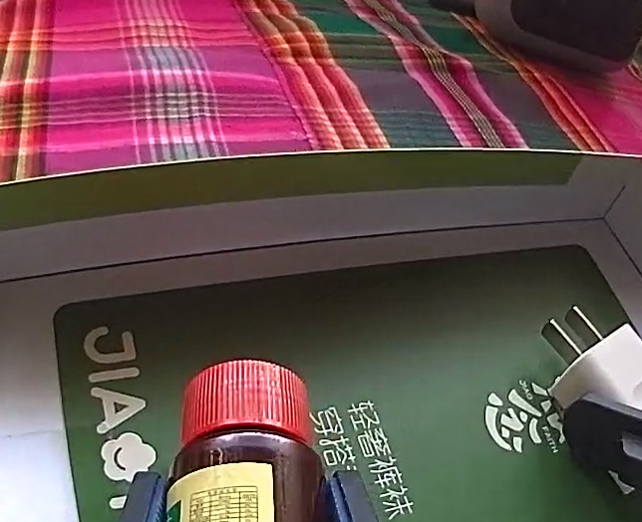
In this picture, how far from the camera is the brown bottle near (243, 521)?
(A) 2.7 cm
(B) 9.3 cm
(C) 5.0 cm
(B)
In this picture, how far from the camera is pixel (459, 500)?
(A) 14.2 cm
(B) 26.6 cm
(A)
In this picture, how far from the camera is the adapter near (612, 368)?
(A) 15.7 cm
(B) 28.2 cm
(A)
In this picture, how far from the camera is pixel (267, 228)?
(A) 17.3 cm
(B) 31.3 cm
(A)
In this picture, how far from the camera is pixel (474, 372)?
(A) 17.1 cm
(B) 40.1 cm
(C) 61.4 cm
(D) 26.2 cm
(A)
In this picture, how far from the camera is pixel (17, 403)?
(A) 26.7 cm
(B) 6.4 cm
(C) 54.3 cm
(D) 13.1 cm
(D)
